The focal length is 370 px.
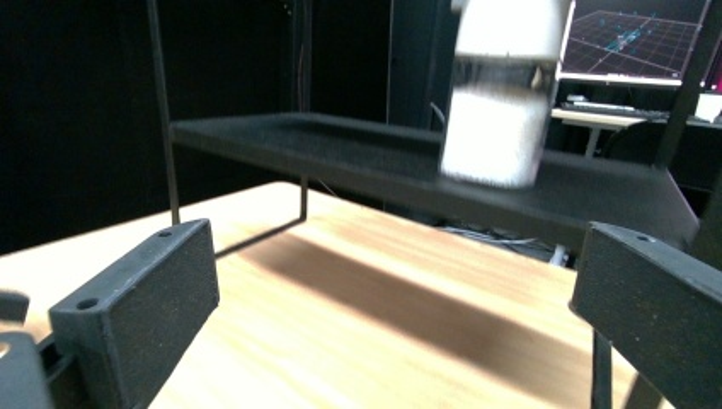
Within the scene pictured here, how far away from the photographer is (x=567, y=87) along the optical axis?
1.72 m

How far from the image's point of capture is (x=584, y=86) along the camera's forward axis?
5.541 ft

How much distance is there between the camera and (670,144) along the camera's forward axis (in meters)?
0.35

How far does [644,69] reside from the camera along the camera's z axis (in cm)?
153.3

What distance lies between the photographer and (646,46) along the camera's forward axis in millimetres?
1518
